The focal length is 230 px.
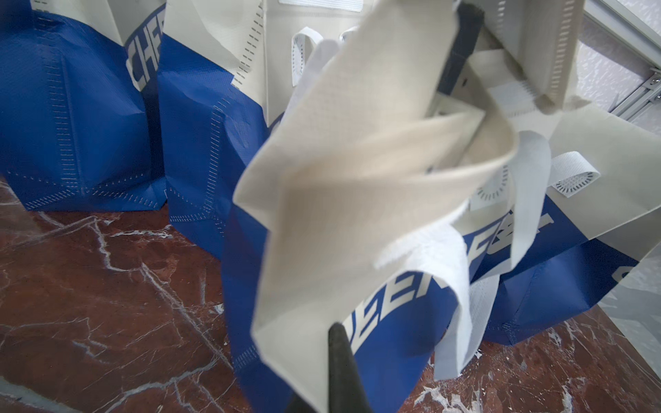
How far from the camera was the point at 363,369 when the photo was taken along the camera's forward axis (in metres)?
0.112

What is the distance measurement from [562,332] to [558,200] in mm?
334

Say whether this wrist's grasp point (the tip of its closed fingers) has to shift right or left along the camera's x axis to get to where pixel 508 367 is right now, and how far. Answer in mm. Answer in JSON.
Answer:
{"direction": "right", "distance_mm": 244}

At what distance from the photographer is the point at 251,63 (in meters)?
0.173

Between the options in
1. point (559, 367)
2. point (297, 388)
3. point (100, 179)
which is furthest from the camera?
point (559, 367)

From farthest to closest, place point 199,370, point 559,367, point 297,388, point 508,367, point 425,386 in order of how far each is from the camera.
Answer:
point 559,367 → point 508,367 → point 425,386 → point 199,370 → point 297,388

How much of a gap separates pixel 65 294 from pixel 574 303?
0.501 meters

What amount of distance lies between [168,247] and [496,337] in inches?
16.48

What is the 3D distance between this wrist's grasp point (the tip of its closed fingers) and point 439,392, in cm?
25.1

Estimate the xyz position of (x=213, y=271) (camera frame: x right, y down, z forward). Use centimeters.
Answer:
(-13.1, 6.9, 26.1)

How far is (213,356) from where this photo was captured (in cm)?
21.0

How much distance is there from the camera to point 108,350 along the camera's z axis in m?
0.189

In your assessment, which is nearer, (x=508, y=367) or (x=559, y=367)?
(x=508, y=367)

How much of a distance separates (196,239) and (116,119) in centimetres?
13.1

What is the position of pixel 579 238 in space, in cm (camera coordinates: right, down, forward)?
(21.6, 2.6, 19.9)

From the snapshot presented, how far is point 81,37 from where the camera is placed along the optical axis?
0.546 ft

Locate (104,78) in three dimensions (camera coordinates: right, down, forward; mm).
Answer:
(-174, -93, 179)

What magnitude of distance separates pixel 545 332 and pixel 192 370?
0.516 meters

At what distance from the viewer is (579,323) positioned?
432 mm

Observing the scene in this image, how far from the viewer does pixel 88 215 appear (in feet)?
0.826

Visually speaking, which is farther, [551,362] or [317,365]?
[551,362]

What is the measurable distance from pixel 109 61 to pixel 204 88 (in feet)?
0.237

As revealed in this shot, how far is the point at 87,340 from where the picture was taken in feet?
0.618

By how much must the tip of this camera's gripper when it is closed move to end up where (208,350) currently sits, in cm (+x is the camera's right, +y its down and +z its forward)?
(-11.1, 7.3, 11.6)

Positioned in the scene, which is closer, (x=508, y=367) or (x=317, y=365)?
(x=317, y=365)

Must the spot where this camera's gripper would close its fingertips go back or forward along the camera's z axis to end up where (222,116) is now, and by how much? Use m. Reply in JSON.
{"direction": "forward", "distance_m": 0.080}

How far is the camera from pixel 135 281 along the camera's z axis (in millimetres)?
227
